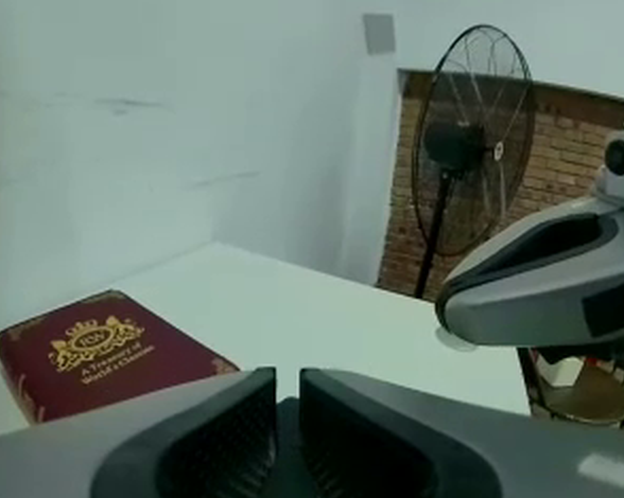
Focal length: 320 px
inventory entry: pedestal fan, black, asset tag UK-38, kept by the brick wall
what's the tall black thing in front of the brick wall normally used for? blowing air to cool people
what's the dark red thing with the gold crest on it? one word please book
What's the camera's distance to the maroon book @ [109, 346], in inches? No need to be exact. Approximately 11 inches
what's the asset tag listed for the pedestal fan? the pedestal fan's asset tag is UK-38.
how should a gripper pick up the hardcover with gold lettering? grip it firmly by an edge, keeping it closed
